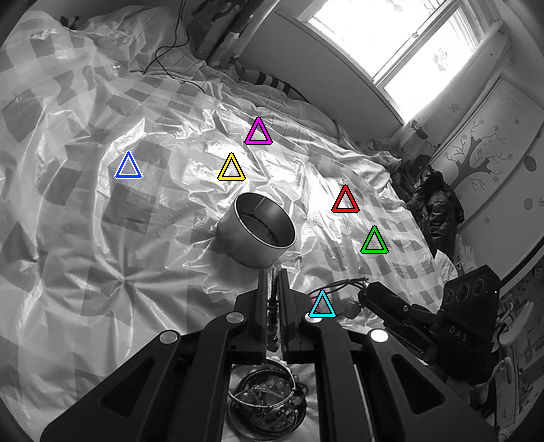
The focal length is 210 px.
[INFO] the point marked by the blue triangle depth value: 23.1 cm
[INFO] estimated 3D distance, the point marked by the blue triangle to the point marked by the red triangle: 58.6 cm
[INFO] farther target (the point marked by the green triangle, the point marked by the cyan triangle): The point marked by the green triangle
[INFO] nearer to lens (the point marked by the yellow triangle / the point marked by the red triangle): The point marked by the yellow triangle
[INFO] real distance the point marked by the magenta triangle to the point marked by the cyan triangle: 49.5 cm
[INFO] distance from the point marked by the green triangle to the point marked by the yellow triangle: 40.9 cm
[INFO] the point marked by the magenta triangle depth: 58.4 cm
